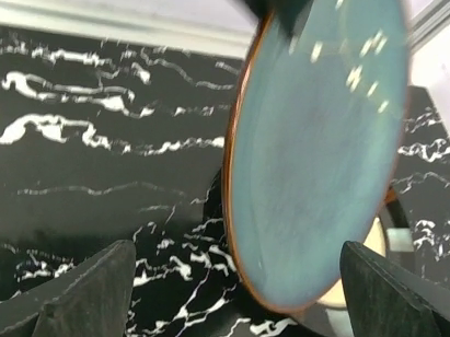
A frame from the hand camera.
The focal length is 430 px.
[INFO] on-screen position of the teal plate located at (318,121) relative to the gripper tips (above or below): Above.
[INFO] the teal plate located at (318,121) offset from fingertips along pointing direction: 11 centimeters.
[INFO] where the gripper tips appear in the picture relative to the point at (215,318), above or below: Above.
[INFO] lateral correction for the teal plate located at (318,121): Right.
